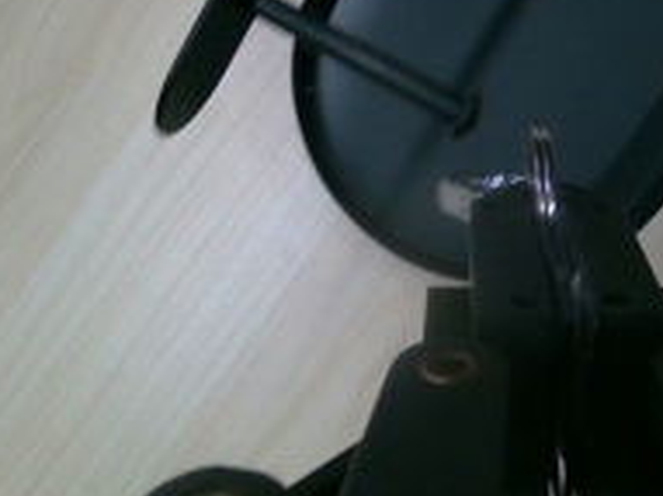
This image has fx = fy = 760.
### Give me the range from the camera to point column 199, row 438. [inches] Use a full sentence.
The estimated depth of point column 199, row 438 from the camera is 13.3 in.

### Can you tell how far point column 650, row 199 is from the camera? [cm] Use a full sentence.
Along the camera's viewing axis, point column 650, row 199 is 28.7 cm out.

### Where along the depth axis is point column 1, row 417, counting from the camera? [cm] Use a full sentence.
Point column 1, row 417 appears at a camera distance of 34.9 cm.

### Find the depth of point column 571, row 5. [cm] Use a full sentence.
From the viewpoint of this photo, point column 571, row 5 is 28.0 cm away.

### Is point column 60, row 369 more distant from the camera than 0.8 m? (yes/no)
no

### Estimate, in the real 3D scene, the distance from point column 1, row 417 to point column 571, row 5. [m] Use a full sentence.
A string stretched from point column 1, row 417 to point column 571, row 5 would measure 0.290 m.

